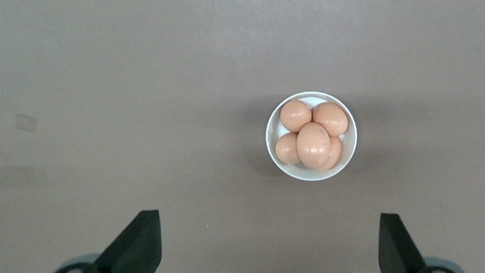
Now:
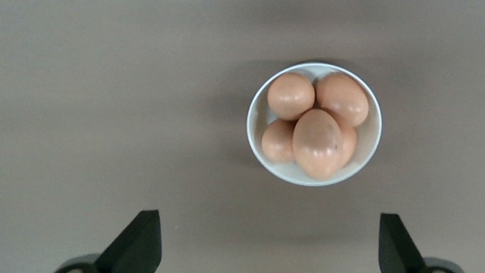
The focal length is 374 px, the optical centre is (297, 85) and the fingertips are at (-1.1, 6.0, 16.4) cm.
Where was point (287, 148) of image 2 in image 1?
[293, 150]
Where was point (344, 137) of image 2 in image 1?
[332, 142]
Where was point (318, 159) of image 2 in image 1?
[314, 155]
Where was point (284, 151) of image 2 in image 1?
[291, 153]
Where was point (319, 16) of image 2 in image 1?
[315, 65]
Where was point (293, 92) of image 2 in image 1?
[297, 110]
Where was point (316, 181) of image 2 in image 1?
[313, 177]
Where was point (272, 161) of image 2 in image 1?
[283, 162]
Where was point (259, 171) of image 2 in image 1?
[272, 178]
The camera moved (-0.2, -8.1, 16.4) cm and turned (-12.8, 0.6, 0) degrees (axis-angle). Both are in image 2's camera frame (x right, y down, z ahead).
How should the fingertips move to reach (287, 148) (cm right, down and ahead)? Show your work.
Match in image 1: (293, 150)
Lens distortion: small
With the camera's turn undone = (293, 150) rotated by (12.8, -0.6, 0) degrees = (289, 66)
Disparity in y = 66 - 148 = -82 px
Pixels from centre = 66 - 85 = -19 px
Depth = (focal length · move down - pixels from centre · move ahead) / disparity = (374 · (-8.1) - (-19) · 16.4) / (-82) = (-3029.4 - (-311.6)) / (-82) = -2717.8 / (-82) = 33.1 cm
Right of the camera = (x - centre x) · depth / focal length = (287 - 297) · 33.1 / 374 = -0.9 cm
Down from the camera = (y - centre y) · depth / focal length = (148 - 85) · 33.1 / 374 = 5.6 cm
From the fingertips = (right, down, depth) - fingertips = (-0.9, 5.6, 33.1) - (-1.1, 6.0, 16.4) = (0.2, -0.4, 16.7) cm
If I closed now, would that point be between the fingertips? no
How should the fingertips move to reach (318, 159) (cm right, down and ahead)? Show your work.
Match in image 1: (314, 155)
Lens distortion: small
With the camera's turn undone = (314, 155) rotated by (12.8, -0.6, 0) degrees = (310, 71)
Disparity in y = 71 - 159 = -88 px
Pixels from centre = 71 - 85 = -14 px
Depth = (focal length · move down - pixels from centre · move ahead) / disparity = (374 · (-8.1) - (-14) · 16.4) / (-88) = (-3029.4 - (-229.6)) / (-88) = -2799.8 / (-88) = 31.8 cm
Right of the camera = (x - centre x) · depth / focal length = (318 - 297) · 31.8 / 374 = 1.8 cm
Down from the camera = (y - centre y) · depth / focal length = (159 - 85) · 31.8 / 374 = 6.3 cm
From the fingertips = (right, down, depth) - fingertips = (1.8, 6.3, 31.8) - (-1.1, 6.0, 16.4) = (2.9, 0.3, 15.4) cm
If I closed now, would that point be between the fingertips? no
